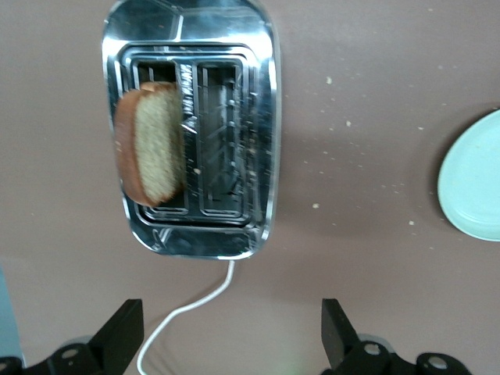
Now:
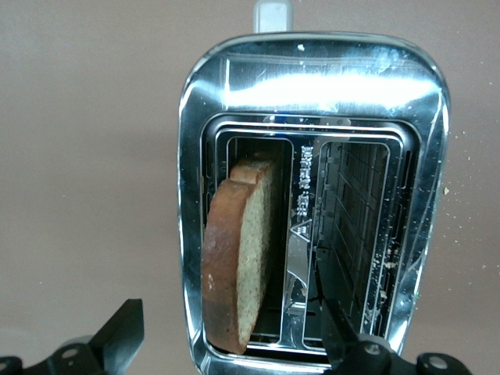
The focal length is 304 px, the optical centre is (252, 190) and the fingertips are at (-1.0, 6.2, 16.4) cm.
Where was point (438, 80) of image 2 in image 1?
[261, 16]
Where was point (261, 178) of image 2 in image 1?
[161, 90]
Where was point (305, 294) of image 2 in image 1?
[198, 174]
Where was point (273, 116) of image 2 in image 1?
[162, 45]
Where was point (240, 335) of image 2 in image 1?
[146, 189]
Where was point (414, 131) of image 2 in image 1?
[252, 51]
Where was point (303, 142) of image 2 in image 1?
[184, 63]
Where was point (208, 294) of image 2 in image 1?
[118, 155]
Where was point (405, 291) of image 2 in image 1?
[263, 167]
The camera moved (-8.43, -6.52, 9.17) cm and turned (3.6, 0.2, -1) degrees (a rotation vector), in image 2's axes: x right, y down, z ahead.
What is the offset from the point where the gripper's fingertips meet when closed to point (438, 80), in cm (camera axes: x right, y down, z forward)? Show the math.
Match in image 1: (261, 16)
Lens distortion: small
Without the rotation = (261, 16) rotated by (-3.6, -0.2, 1) degrees = (262, 41)
Shift in x = 262 − 438 = -176 px
Pixels from centre = 262 − 252 = 10 px
Depth = (focal length × move right − pixels from centre × move ahead) ÷ shift = (304 × (-8.43) − 10 × 9.17) ÷ (-176) = (-2562.72 − 91.7) ÷ (-176) = -2654.42 ÷ (-176) = 15.1 cm
Right of the camera ≈ 9.4 cm
Down from the camera ≈ -5.5 cm
From the fingertips = (right, down, depth) − fingertips = (9.4, -5.5, 15.1) − (-1.0, 6.2, 16.4) = (10.4, -11.7, -1.3) cm
Between the fingers? no
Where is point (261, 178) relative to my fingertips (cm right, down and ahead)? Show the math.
Match in image 1: (161, 90)
Lens distortion: small
Without the rotation = (161, 90) rotated by (-3.6, -0.2, 1) degrees = (163, 109)
Shift in x = 163 − 261 = -98 px
Pixels from centre = 163 − 252 = -89 px
Depth = (focal length × move right − pixels from centre × move ahead) ÷ shift = (304 × (-8.43) − (-89) × 9.17) ÷ (-98) = (-2562.72 − (-816.13)) ÷ (-98) = -1746.59 ÷ (-98) = 17.8 cm
Right of the camera = (x − centre x) × depth ÷ focal length = (261 − 252) × 17.8 ÷ 304 = 0.5 cm
Down from the camera = (y − centre y) × depth ÷ focal length = (178 − 190) × 17.8 ÷ 304 = -0.7 cm
From the fingertips = (right, down, depth) − fingertips = (0.5, -0.7, 17.8) − (-1.0, 6.2, 16.4) = (1.5, -6.9, 1.4) cm
Between the fingers? no
